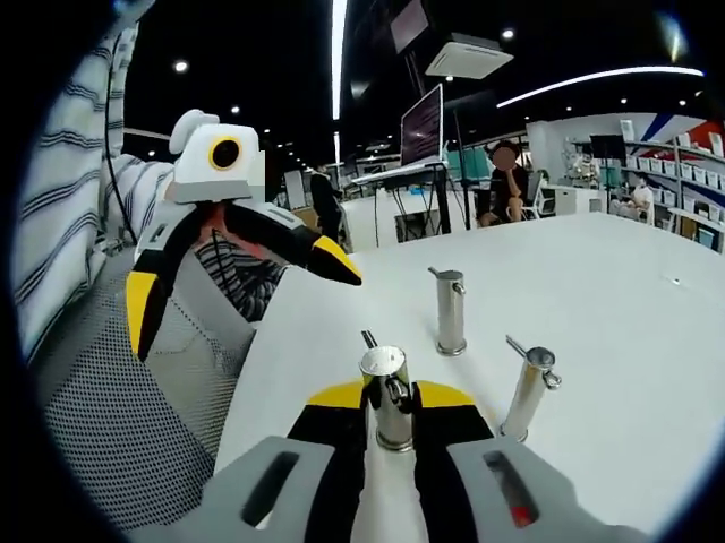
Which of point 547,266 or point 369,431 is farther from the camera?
point 547,266

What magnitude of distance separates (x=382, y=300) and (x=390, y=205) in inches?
68.96

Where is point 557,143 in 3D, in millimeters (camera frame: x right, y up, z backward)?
(4050, 3027, -3629)

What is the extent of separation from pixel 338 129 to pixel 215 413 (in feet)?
17.19

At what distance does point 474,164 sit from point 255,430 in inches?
75.46

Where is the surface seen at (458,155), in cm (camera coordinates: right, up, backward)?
(62.6, 95.4, -163.9)

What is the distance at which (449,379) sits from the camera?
0.506 feet

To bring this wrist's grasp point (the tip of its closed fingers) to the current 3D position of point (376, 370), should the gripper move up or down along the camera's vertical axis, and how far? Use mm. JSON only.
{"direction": "up", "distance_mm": 24}

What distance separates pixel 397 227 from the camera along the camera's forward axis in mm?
2052

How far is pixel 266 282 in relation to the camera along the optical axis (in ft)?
2.65

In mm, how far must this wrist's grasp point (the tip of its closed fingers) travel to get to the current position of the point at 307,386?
77

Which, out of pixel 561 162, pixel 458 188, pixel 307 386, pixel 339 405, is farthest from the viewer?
pixel 561 162

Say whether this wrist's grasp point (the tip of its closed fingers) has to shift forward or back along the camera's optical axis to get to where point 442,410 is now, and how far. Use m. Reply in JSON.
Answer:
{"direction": "back", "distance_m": 0.044}

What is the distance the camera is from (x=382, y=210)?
1.94 meters

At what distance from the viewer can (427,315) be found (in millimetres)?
240

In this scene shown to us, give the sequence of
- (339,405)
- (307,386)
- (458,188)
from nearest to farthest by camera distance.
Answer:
(339,405) < (307,386) < (458,188)

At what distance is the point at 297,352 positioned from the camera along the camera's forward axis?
0.698 ft

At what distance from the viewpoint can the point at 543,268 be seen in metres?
0.29

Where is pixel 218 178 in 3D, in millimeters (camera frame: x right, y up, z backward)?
(-123, 76, -142)

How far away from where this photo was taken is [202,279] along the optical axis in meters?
0.23

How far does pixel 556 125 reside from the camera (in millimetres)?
3455

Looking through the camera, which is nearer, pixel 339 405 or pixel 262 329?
pixel 339 405

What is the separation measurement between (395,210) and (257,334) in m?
1.81

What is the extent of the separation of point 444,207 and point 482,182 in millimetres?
1066

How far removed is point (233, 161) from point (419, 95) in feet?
2.57

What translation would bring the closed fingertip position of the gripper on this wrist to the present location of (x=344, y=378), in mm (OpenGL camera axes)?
(-30, -17, -47)

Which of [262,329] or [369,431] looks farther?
[262,329]
